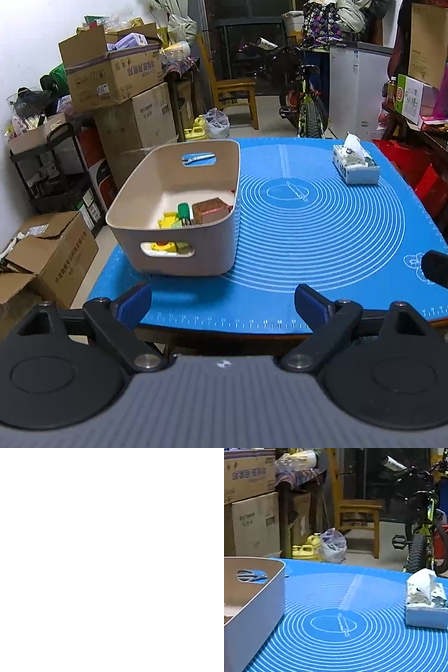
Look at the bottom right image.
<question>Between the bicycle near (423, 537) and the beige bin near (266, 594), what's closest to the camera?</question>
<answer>The beige bin</answer>
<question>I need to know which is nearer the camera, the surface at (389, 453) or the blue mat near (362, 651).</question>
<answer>The blue mat near (362, 651)</answer>
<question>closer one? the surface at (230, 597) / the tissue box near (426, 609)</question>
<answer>The tissue box near (426, 609)</answer>
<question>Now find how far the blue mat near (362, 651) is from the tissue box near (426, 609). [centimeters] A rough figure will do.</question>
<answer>17 centimetres</answer>
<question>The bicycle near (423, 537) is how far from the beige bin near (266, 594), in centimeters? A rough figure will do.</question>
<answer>87 centimetres</answer>
